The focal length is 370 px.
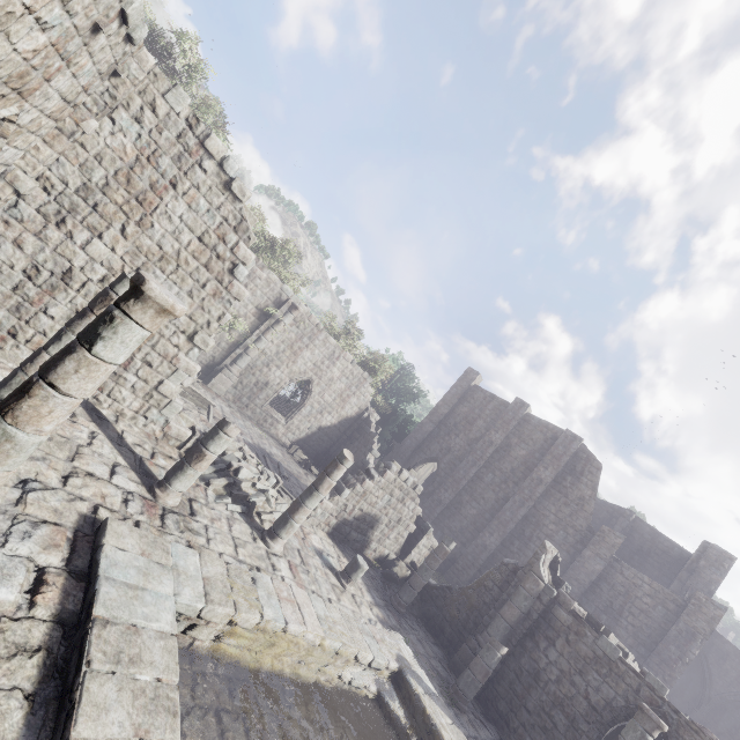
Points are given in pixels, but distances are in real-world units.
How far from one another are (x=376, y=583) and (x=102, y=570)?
1193 centimetres

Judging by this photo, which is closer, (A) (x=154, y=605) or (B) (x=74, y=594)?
(B) (x=74, y=594)

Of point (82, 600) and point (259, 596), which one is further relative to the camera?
point (259, 596)

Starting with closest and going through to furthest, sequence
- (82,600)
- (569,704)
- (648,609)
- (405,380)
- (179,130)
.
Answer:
1. (82,600)
2. (179,130)
3. (569,704)
4. (648,609)
5. (405,380)

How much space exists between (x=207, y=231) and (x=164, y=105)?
9.04 ft

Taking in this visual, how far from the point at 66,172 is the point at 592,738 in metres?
20.5

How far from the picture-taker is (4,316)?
26.9 ft

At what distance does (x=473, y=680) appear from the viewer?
11438mm

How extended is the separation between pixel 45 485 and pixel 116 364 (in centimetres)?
390

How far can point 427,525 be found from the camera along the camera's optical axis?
18109mm

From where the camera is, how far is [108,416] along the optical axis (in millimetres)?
9547

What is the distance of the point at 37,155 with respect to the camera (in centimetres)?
746

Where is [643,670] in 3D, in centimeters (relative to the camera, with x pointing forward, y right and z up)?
(1180, 872, -957)

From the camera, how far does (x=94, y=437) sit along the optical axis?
328 inches

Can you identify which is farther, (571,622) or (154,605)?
(571,622)

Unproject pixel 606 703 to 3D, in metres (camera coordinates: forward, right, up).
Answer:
(11.38, 7.27, -10.26)

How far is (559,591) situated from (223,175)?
57.6 feet

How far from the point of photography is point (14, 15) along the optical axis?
4.23 meters

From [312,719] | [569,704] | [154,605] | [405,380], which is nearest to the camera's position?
[154,605]

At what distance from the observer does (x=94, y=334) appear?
384 centimetres

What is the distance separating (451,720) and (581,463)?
20.7 m

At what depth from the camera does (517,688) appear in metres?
12.8

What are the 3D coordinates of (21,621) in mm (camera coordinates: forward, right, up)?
(4293, -4045, -2918)
